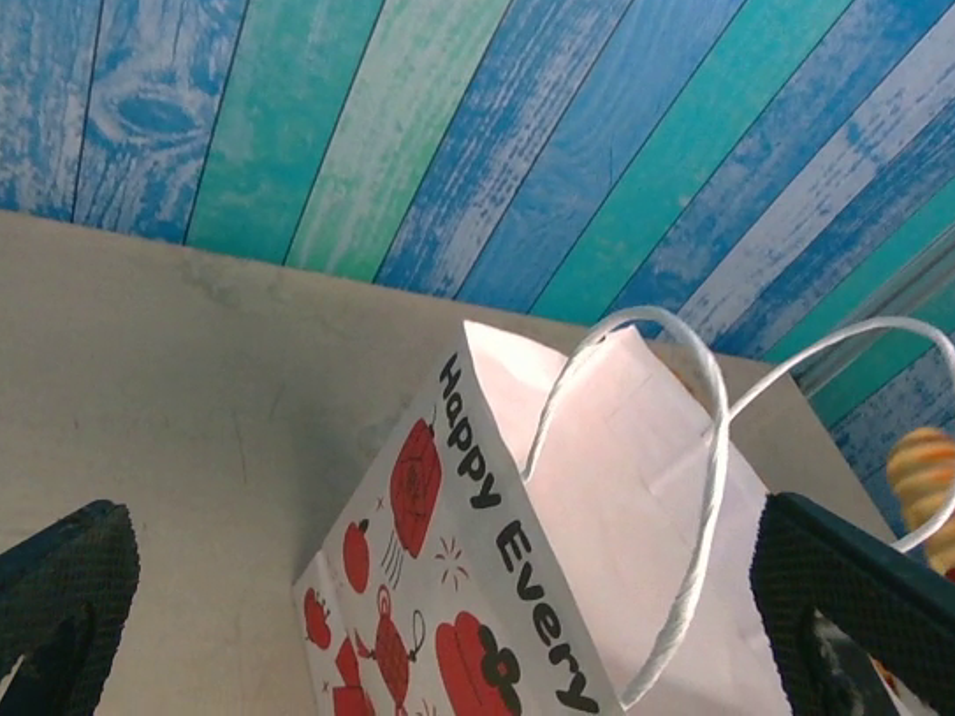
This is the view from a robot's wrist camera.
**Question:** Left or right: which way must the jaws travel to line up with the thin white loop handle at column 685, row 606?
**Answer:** right

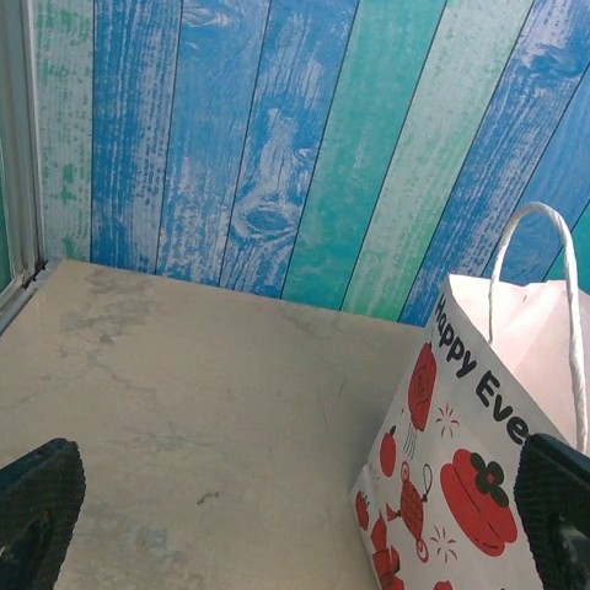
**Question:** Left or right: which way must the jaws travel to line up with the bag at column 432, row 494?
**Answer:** right

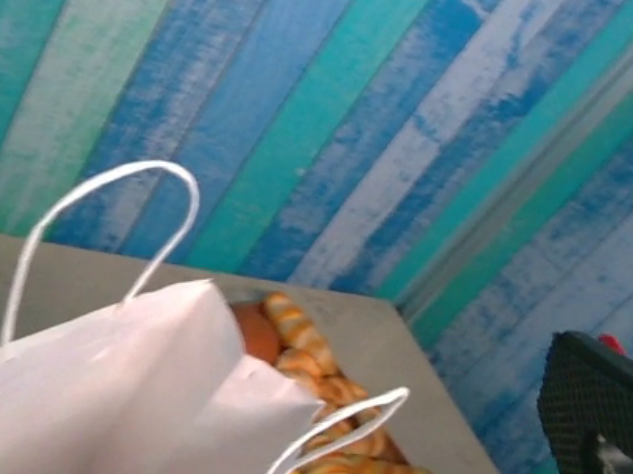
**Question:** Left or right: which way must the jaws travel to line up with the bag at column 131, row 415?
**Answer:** left

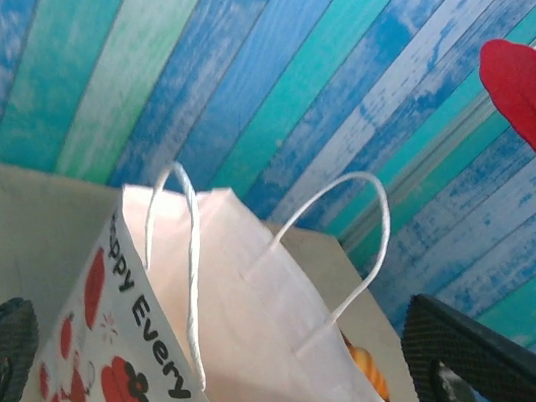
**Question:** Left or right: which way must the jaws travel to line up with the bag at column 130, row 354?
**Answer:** left

